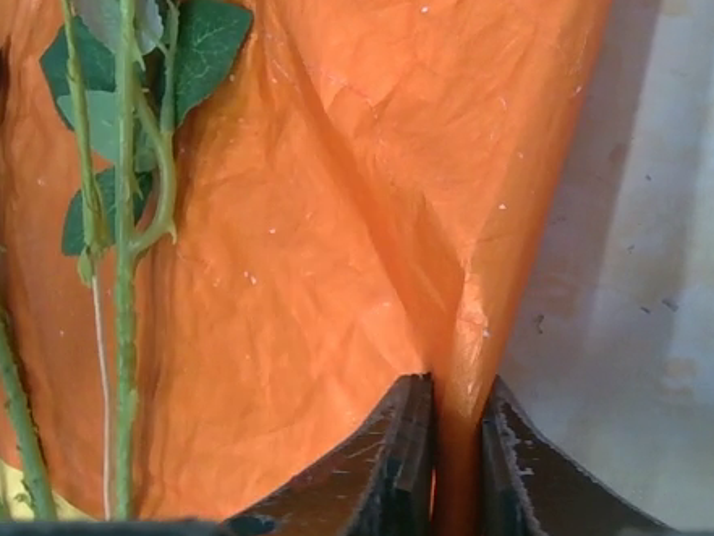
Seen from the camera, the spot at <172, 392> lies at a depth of twenty-one centimetres.
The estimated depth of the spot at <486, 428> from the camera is twelve centimetres.
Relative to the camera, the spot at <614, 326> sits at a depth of thirteen centimetres.
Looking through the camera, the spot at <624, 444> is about thirteen centimetres away.
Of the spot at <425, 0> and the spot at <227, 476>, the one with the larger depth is the spot at <227, 476>.
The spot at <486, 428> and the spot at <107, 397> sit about fifteen centimetres from each other.
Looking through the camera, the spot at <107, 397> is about twenty-two centimetres away.
